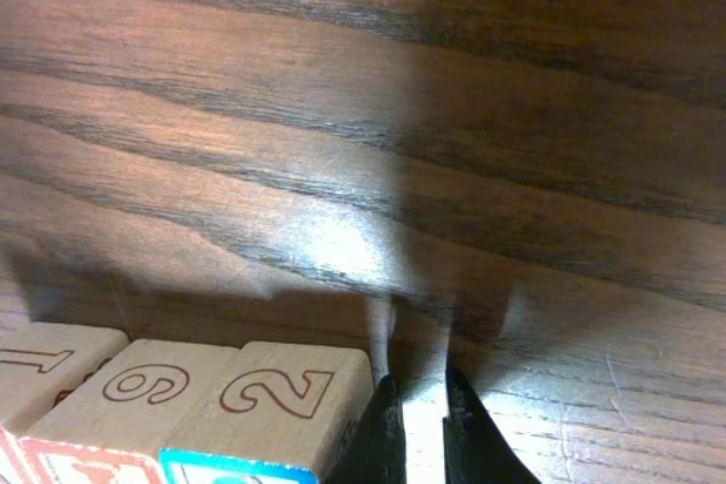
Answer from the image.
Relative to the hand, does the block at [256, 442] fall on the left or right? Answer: left
